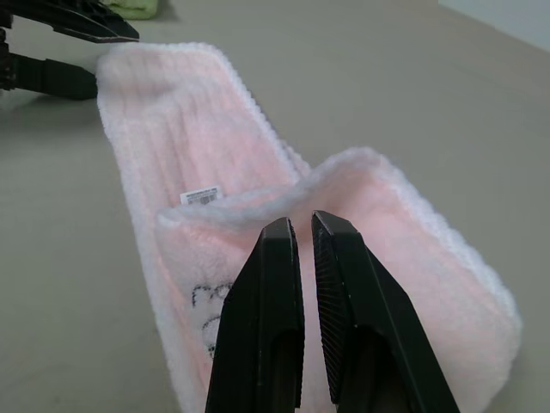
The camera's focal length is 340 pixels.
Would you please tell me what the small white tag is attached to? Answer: The pink cloth
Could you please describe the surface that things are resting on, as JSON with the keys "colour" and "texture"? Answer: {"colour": "grey-beige", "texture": "smooth"}
Please determine whether pixel (x=302, y=129) is closer to the camera than the small white tag at (x=200, y=195). Answer: no
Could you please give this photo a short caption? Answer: Robot grippers at a pink towel
